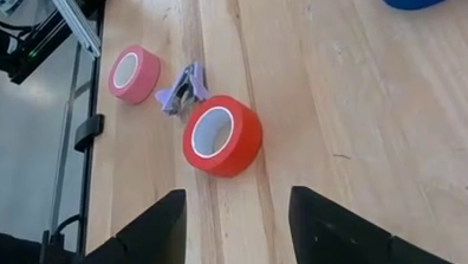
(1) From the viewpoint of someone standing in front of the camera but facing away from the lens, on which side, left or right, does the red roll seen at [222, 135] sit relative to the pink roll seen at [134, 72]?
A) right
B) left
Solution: A) right
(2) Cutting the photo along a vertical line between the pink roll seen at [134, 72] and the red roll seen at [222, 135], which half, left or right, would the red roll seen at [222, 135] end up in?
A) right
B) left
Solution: A) right
